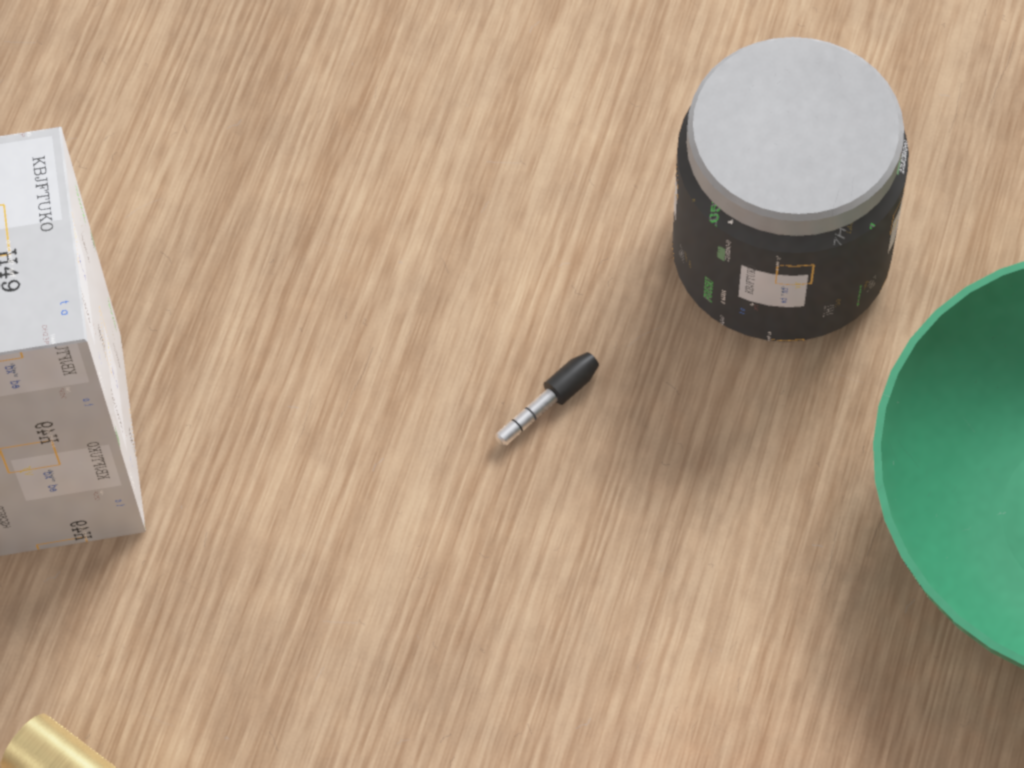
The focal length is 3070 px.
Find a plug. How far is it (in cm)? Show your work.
Pixel: (552, 394)
Edge pixels: (498, 442), (594, 357)
Span in the image = √((594 - 498)² + (442 - 357)²) = 128 px
Actual span ≈ 5.2 cm
Depth = focal length · actual span / span in the image = 3070 · 5.2 / 128 = 124.7 cm
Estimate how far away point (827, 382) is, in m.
1.230
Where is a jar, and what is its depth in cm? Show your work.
Pixel: (788, 189)
Edge pixels: (779, 340), (801, 38)
Span in the image = √((801 - 779)² + (340 - 38)²) = 303 px
Actual span ≈ 12.3 cm
Depth = focal length · actual span / span in the image = 3070 · 12.3 / 303 = 124.6 cm
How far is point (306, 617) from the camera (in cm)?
118.8
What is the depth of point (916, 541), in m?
1.166
